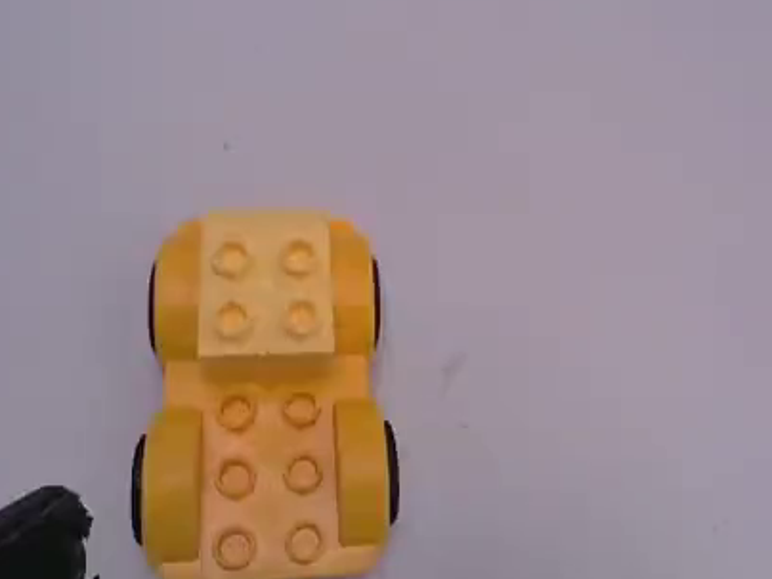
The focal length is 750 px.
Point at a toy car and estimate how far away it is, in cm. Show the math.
Position in the image: (287, 379)
Edge pixels: (163, 401), (375, 401)
Span in the image = 375 - 163 = 212 px
Real span ~ 5.2 cm
Depth = focal length * real span / span in the image = 750 * 5.2 / 212 = 18.4 cm
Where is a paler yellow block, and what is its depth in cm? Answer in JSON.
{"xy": [266, 285], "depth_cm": 18.3}
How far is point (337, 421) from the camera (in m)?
0.184
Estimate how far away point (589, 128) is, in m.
0.274
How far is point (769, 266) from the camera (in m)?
0.261
